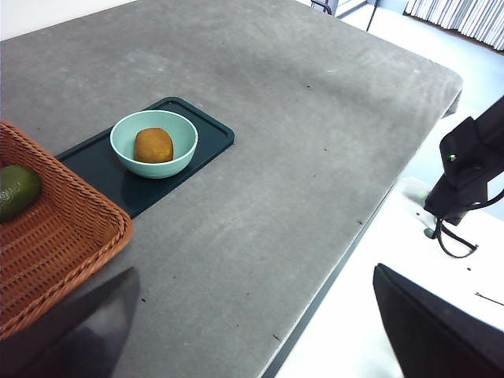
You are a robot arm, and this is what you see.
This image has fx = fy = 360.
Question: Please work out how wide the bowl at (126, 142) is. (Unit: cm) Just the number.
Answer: 11.8

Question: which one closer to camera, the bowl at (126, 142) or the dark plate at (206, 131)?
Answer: bowl

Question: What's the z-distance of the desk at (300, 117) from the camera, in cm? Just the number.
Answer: 69.1

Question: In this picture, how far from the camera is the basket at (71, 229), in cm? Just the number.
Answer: 45.1

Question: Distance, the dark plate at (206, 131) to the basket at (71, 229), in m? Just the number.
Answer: 0.272

